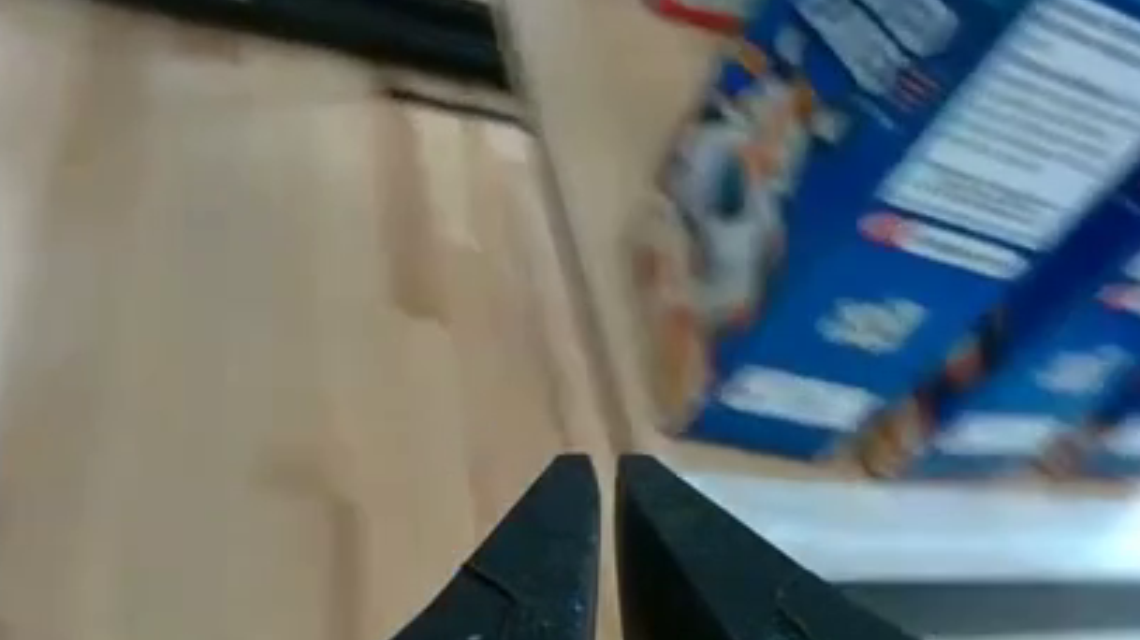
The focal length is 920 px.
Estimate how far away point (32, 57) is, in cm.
43.2
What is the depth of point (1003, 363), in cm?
19.2
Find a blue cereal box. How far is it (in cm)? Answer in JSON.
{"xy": [981, 54], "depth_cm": 14.1}
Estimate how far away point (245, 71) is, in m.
0.486
